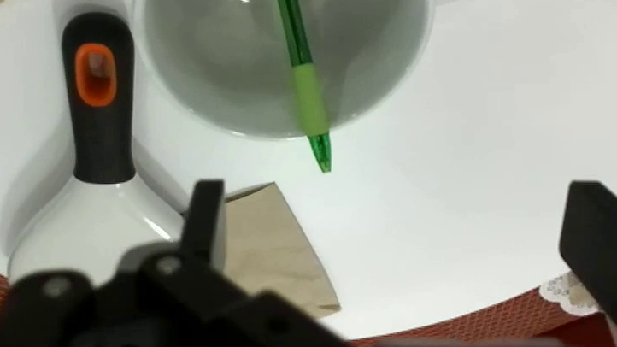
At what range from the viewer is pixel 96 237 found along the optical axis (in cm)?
41.4

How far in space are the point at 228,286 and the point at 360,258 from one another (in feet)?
1.359

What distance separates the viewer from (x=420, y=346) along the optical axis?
101 millimetres

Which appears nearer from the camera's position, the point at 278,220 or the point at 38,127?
the point at 38,127

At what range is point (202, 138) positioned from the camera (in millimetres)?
406

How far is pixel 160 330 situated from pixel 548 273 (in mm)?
509

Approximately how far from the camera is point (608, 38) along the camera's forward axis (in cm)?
38.6

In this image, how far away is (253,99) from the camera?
302 mm

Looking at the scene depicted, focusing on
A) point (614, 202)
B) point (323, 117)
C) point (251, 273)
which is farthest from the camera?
point (251, 273)

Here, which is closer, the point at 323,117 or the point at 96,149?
the point at 323,117

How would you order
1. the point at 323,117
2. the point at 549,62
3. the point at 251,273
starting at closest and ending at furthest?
the point at 323,117
the point at 549,62
the point at 251,273

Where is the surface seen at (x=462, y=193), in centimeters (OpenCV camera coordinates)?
(11.4, 1.4, 47.3)

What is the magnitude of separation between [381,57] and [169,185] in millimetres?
205

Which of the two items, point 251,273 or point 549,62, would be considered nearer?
point 549,62

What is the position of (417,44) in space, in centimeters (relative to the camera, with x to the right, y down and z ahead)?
(4.5, -5.4, 26.1)

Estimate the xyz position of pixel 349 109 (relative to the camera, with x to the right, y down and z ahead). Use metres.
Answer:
(0.019, -0.030, 0.292)

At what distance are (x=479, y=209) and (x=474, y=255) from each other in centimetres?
5.7

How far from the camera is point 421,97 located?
0.403 m

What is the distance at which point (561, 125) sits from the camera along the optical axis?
434 millimetres

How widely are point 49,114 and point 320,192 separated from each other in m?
0.191

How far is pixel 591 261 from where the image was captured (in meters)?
0.150

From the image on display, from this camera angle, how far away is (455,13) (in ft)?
1.182

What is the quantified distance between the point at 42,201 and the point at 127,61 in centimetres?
15.2
